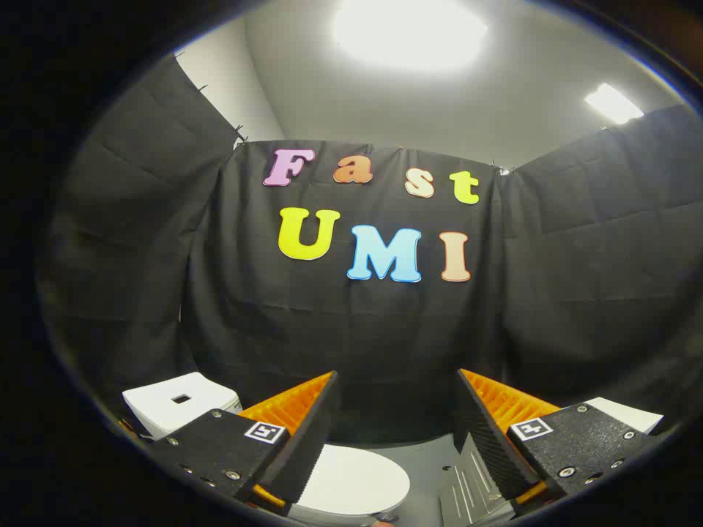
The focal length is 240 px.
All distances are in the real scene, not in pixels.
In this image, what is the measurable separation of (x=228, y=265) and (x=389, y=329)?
0.922 m

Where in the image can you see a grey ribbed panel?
[469,487]

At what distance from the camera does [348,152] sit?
149.7 centimetres

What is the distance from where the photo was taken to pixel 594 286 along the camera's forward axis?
0.570m

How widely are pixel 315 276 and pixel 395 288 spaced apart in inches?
15.86

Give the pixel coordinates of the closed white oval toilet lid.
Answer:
(359, 483)

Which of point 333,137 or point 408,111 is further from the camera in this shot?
point 333,137

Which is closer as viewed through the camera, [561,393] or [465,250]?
[561,393]

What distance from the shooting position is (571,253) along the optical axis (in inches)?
28.58

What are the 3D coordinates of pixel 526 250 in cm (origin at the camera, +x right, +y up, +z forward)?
(89.5, 8.9, 100.7)

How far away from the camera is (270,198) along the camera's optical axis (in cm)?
134.5

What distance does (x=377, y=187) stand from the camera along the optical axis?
1376 mm

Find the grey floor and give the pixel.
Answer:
[432, 451]

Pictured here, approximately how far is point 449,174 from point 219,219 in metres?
1.495

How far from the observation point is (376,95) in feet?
6.975

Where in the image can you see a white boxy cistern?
(176, 406)

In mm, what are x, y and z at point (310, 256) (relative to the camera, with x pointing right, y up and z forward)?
(-214, 42, 1225)

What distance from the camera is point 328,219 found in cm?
129.7

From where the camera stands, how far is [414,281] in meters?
1.180

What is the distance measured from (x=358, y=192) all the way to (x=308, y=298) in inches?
29.42

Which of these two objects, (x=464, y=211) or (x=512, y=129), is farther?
(x=512, y=129)
